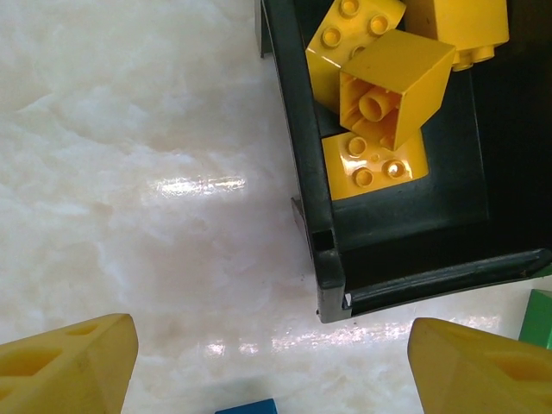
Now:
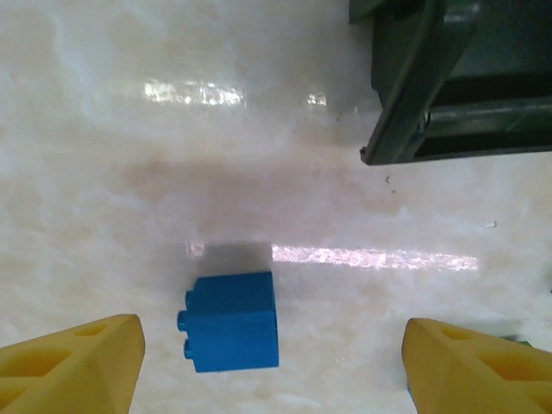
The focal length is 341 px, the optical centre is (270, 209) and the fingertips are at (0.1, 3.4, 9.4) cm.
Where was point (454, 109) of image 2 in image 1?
[364, 290]
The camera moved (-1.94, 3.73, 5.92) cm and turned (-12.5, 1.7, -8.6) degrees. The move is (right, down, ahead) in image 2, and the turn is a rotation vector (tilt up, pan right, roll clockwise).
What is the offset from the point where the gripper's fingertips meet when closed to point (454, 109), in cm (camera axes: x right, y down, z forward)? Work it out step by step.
Match in image 1: (364, 290)
Lens distortion: small
With the camera's turn undone = (364, 290) rotated by (12.5, -1.7, 8.6) degrees = (343, 226)
Shift in y = 226 - 109 = 117 px
Pixels from centre = 226 - 209 = 17 px
Depth = (focal length * move down - pixels from centre * move ahead) / shift = (341 * 3.73 - 17 * 5.92) / 117 = (1271.93 - 100.64) / 117 = 1171.29 / 117 = 10.0 cm
Right of the camera = (x - centre x) * depth / focal length = (454 - 270) * 10.0 / 341 = 5.4 cm
Down from the camera = (y - centre y) * depth / focal length = (109 - 209) * 10.0 / 341 = -2.9 cm
Offset = (right, down, depth) - fingertips = (5.4, -2.9, 10.0) - (0.1, 3.4, 9.4) = (5.3, -6.3, 0.6) cm
Between the fingers? no
